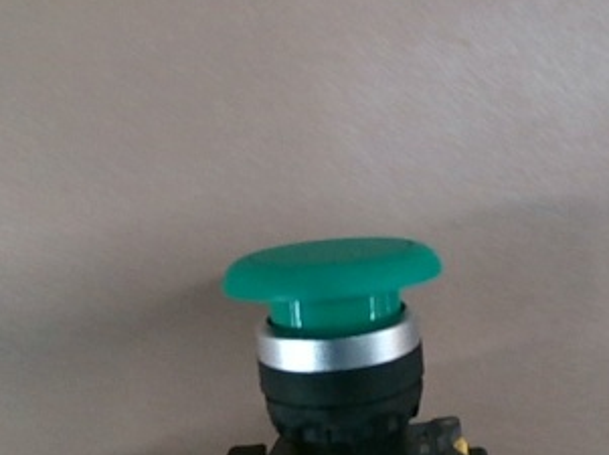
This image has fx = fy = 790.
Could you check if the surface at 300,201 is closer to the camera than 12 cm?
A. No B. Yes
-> A.
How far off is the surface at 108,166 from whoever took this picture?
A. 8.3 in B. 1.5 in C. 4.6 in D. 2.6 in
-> A.
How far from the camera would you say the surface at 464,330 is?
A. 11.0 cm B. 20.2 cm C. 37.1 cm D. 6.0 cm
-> B.
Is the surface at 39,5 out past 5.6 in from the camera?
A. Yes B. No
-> A.
